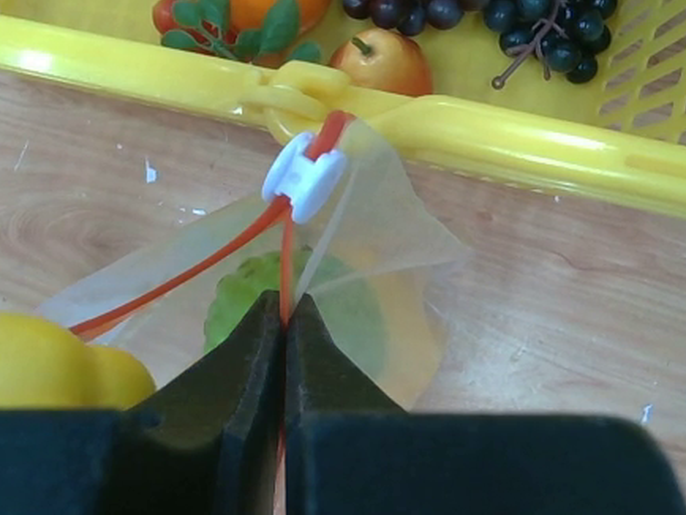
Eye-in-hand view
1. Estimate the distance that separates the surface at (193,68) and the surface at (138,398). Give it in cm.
8.2
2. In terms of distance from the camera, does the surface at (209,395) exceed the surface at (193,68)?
no
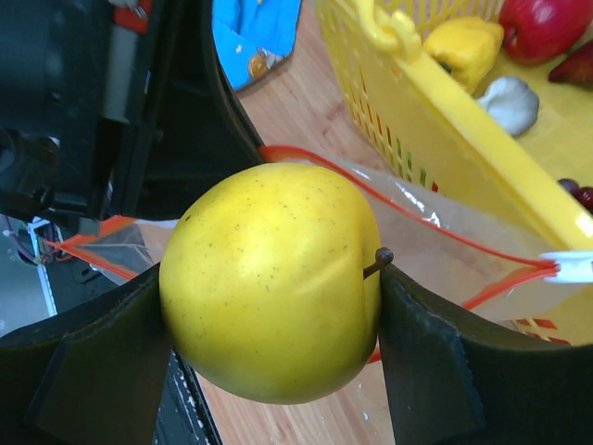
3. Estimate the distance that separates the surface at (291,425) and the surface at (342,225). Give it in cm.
30.9
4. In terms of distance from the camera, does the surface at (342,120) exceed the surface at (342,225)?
yes
